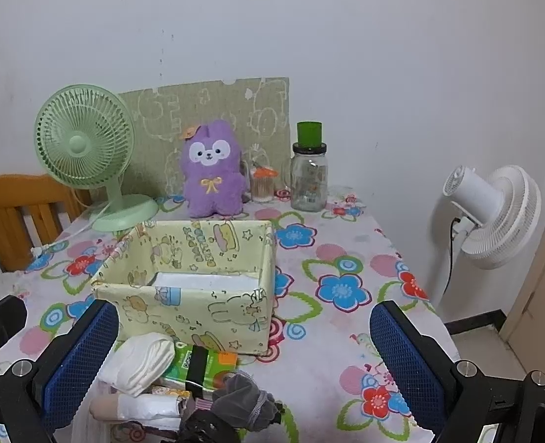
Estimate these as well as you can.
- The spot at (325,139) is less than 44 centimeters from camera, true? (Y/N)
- N
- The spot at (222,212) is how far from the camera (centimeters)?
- Approximately 65.0 centimeters
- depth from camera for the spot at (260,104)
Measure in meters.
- Approximately 0.687 meters
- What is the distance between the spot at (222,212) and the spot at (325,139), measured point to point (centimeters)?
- Approximately 31.5 centimeters
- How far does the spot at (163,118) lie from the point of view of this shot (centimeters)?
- Approximately 68.4 centimeters
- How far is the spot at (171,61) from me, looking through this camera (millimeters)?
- Approximately 621 millimeters
